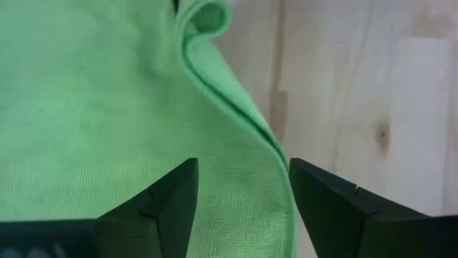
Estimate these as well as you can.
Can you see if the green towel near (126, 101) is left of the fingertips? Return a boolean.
true
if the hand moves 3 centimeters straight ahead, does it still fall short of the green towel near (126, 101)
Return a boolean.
true
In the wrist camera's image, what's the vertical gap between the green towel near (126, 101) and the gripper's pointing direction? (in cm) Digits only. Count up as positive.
+1.6
